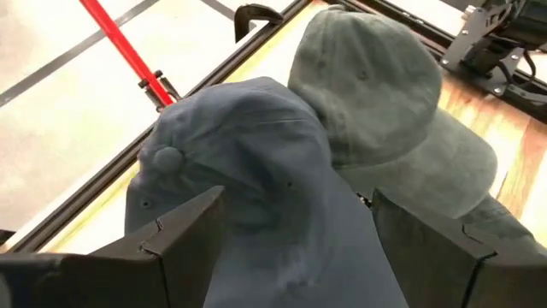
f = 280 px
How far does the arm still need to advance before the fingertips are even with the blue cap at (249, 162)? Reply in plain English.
About 1.8 inches along the axis.

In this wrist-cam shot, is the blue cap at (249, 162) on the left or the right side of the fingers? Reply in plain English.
That's left.

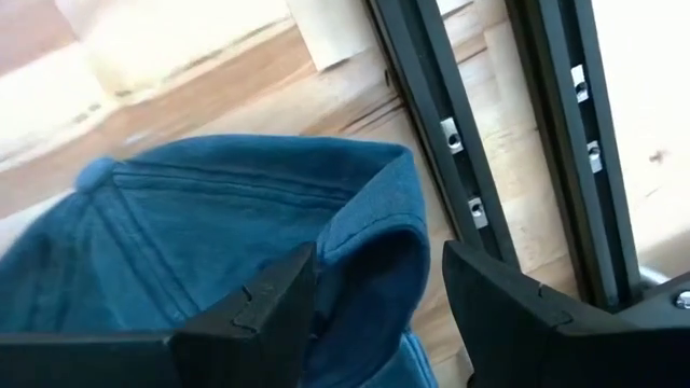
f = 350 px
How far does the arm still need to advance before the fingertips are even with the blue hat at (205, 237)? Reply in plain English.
About 1.3 inches along the axis.

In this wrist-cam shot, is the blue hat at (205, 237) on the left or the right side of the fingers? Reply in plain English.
That's left.

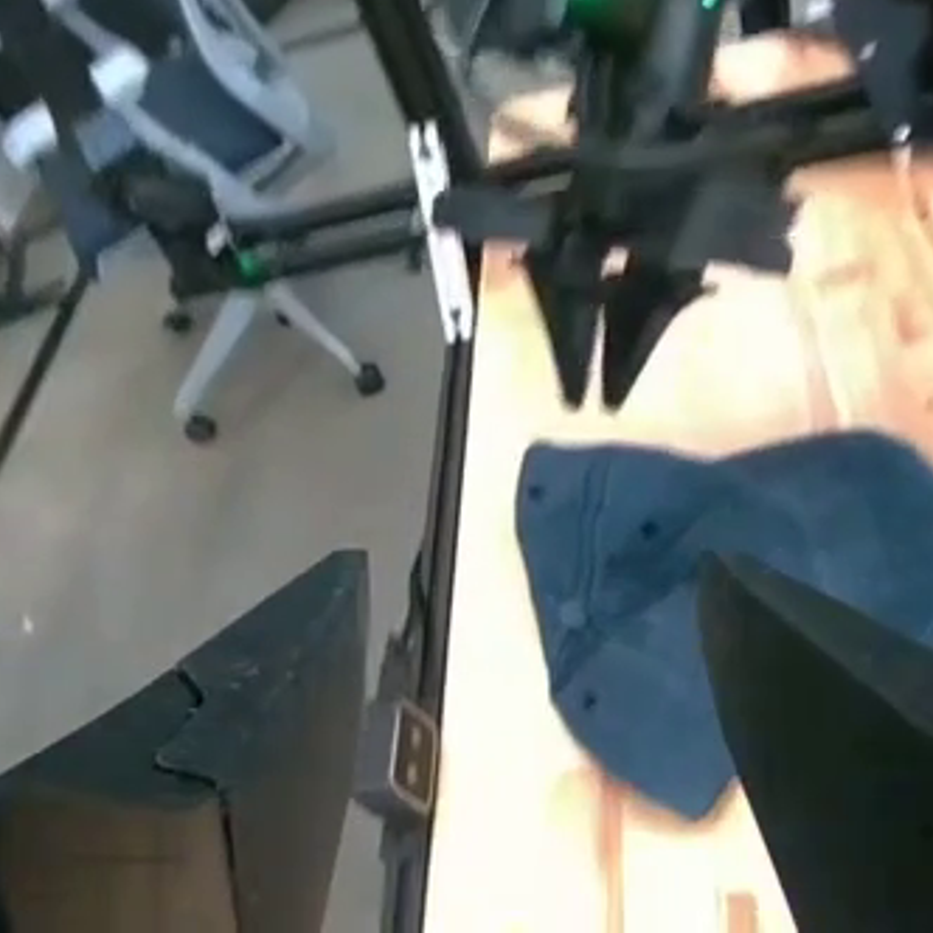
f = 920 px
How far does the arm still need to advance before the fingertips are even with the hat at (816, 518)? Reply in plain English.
About 12.1 inches along the axis.

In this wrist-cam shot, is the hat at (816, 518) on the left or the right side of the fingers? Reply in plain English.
That's right.

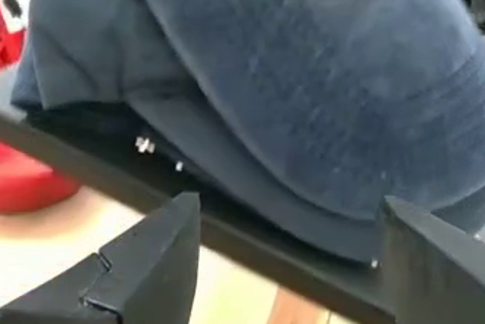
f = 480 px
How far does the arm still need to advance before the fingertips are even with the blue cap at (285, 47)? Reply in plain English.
About 2.0 inches along the axis.

